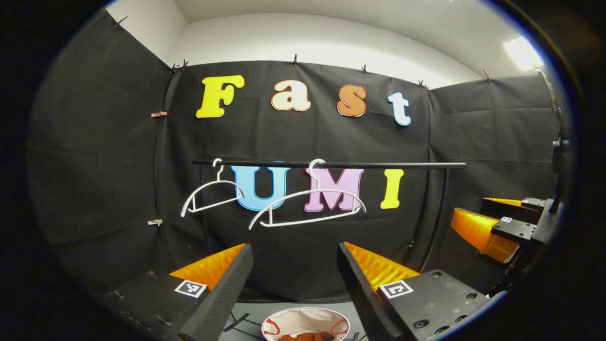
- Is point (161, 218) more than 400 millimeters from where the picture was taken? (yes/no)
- yes
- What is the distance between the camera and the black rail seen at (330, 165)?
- ~497 millimeters
